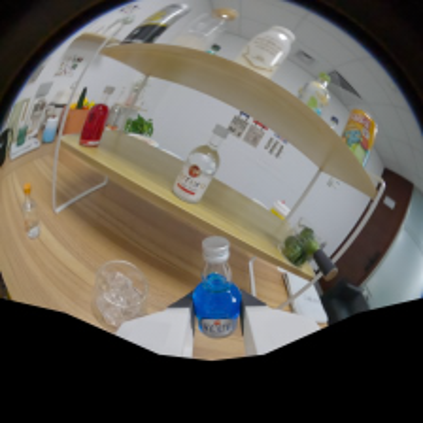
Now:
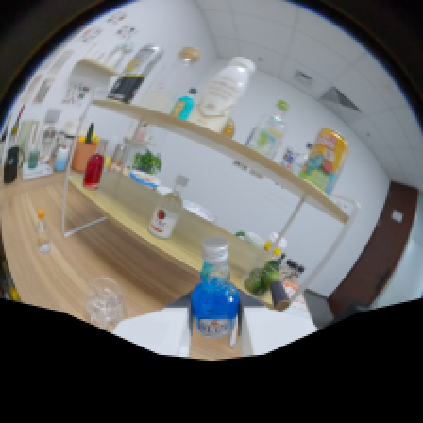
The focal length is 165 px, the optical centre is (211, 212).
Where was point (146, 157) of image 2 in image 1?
[138, 123]
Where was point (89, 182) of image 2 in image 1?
[89, 139]
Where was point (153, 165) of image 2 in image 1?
[145, 130]
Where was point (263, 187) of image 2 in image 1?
[257, 155]
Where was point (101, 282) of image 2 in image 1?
[110, 266]
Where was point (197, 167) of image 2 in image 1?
[189, 132]
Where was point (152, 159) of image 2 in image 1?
[144, 124]
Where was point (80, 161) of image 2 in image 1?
[70, 129]
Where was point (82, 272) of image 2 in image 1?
[80, 255]
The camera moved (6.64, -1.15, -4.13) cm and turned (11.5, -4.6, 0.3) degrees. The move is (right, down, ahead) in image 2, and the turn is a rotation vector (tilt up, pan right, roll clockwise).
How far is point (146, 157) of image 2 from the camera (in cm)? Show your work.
Same point in image 1: (138, 123)
Lens distortion: too large to triangulate
Depth ≈ 135.5 cm
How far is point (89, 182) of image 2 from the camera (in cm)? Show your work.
Same point in image 1: (89, 139)
Lens distortion: too large to triangulate
Depth ≈ 24.8 cm
